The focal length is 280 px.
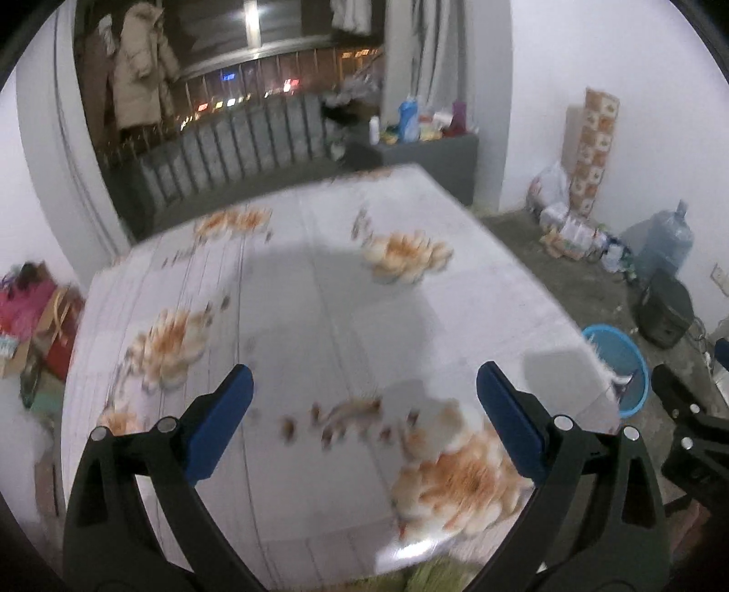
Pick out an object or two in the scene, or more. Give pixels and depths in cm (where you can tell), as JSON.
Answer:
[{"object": "basket", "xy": [634, 391]}, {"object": "flower-patterned white tablecloth", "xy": [318, 295], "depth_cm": 30.9}]

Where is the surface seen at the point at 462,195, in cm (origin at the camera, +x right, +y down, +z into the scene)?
(49.4, -48.7, 132.4)

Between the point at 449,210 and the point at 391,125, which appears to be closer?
the point at 449,210

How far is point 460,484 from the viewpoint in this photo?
0.504ft

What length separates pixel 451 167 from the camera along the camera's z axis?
117.5 centimetres

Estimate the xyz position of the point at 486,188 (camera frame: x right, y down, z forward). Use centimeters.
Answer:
(65.6, -55.2, 136.1)

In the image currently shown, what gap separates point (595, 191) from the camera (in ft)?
3.613

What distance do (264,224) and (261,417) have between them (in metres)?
0.325

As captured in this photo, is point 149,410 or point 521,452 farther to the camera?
point 149,410

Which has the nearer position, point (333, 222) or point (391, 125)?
point (333, 222)

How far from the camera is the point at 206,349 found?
0.859 feet

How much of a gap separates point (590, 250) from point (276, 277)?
1.355 meters

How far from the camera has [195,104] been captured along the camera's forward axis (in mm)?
1577

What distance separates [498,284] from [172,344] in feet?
1.280

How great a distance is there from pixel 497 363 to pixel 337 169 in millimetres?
2036

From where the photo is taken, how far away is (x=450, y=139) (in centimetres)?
107.0

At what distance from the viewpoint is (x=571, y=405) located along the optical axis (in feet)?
0.597

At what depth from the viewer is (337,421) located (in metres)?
0.203
